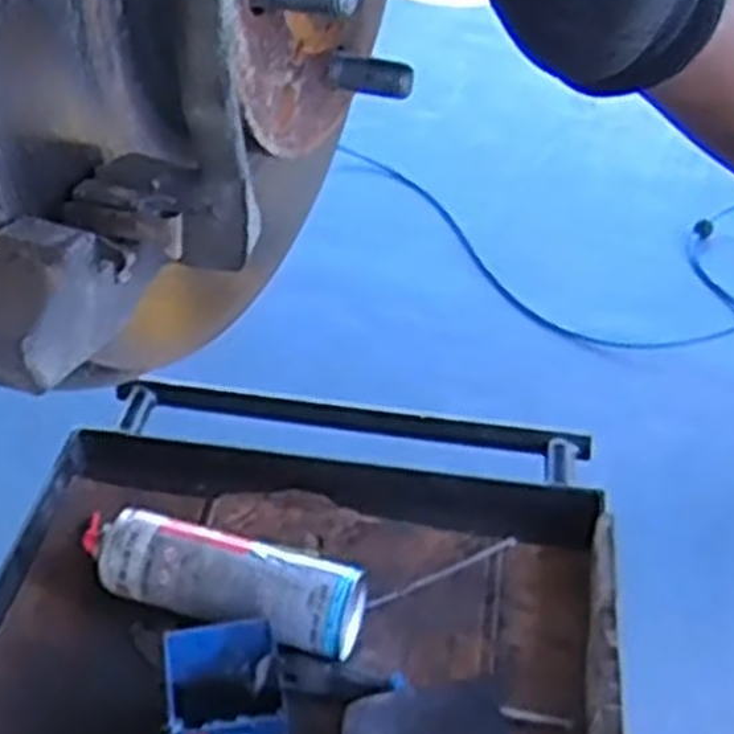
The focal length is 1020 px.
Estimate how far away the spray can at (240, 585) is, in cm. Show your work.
Endpoints: (82, 542), (363, 620)
Physical span ≈ 22.4 cm
Apparent span = √((363 − 82)² + (620 − 542)²) = 292 px
Distance from the camera = focal length × physical span ÷ apparent span = 1020 × 22.4 ÷ 292 = 78.2 cm
